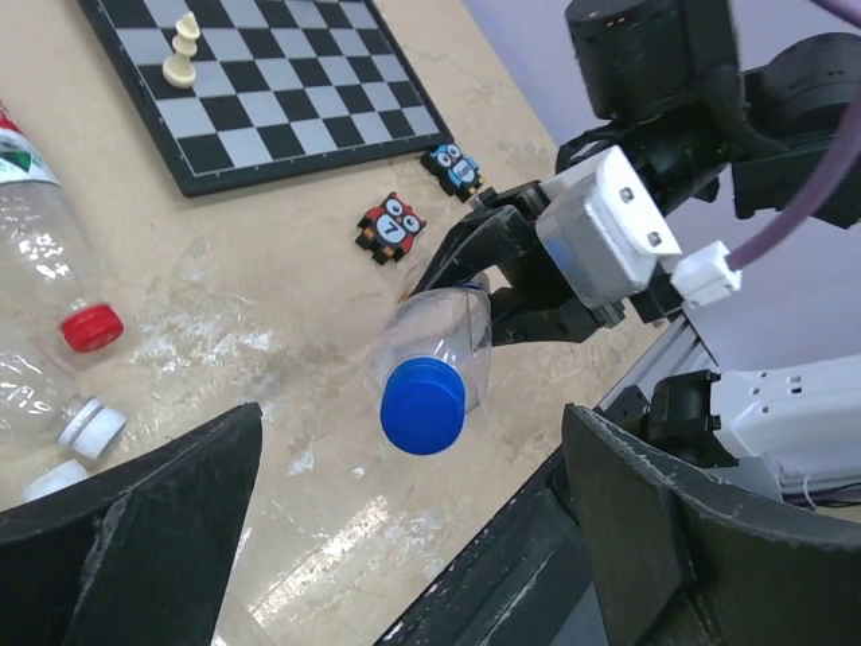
Would the white cap seen at 97,424 need a longer hook than the blue cap seen at 423,409 to pull it in to the camera?
A) no B) yes
=> B)
Suppose the white cap seen at 97,424 leans over sideways onto the blue cap seen at 423,409. Which side of the white cap seen at 97,424 should be propped, left or right, camera's view?
A) left B) right
=> B)
Is the sign of range_to(the white cap seen at 97,424) minus range_to(the blue cap seen at 423,409) positive or negative?
A) negative B) positive
=> B)
An instruction says 'move ___ from the white cap seen at 97,424 to reach the blue cap seen at 423,409' in the camera's view. Which word would make it wrong, left or right?
A) right B) left
=> B)
